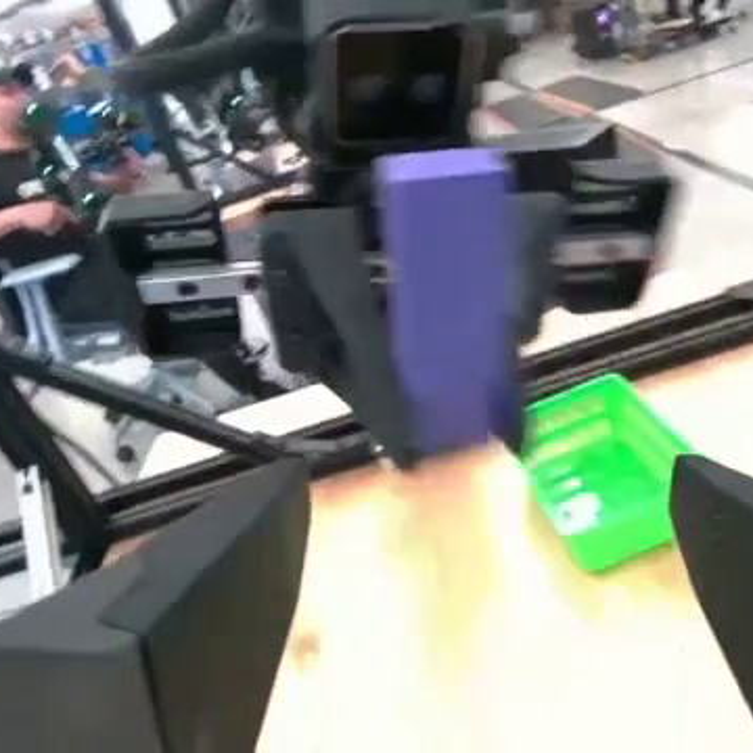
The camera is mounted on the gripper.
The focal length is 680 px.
Prompt: lateral offset of the purple block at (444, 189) from the end effector's fingertips. (in centimeters)
Response: Left: 0.9 cm

Prompt: Robot, how far forward along the tool axis is the purple block from your fingertips? (in centimeters)
Response: 5.1 cm

Prompt: vertical offset of the purple block from the tool axis in the gripper frame? (in centimeters)
Response: Up: 4.1 cm

